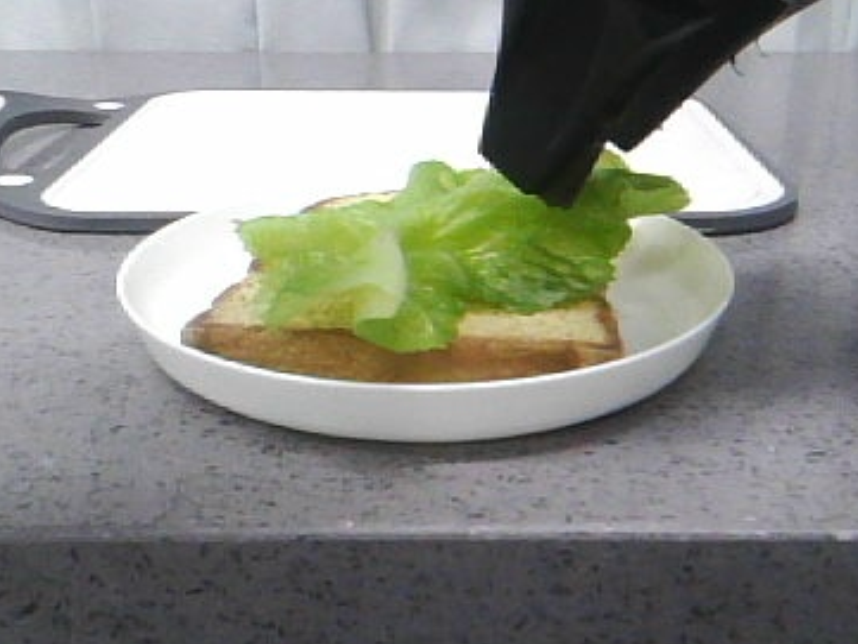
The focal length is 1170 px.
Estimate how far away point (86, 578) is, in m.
0.262
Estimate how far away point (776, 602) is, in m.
0.266
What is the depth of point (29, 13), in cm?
85.2
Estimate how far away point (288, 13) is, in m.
0.832
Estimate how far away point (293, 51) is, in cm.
84.3
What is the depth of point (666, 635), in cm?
26.8
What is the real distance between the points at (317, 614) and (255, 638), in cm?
1.6
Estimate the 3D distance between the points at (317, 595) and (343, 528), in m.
0.017
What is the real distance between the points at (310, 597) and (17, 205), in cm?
27.2
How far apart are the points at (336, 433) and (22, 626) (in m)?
0.085
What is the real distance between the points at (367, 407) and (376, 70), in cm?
62.6
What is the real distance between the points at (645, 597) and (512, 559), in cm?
3.2
